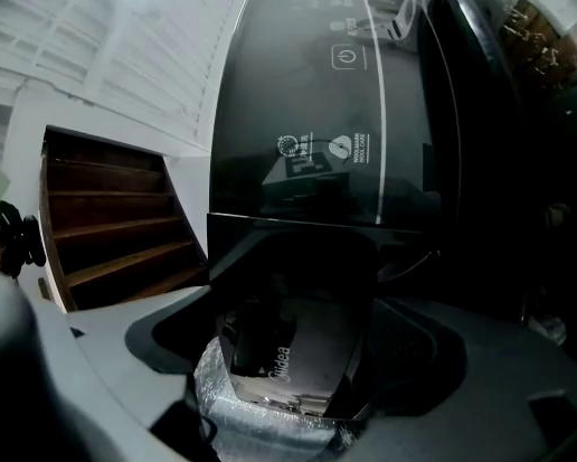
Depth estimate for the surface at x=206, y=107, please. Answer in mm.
2031 mm.
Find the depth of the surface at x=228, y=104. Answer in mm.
74 mm.
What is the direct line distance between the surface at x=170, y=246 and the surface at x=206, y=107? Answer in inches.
83.0 in.
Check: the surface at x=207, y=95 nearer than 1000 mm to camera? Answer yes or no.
No.
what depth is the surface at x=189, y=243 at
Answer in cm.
153.8 cm.
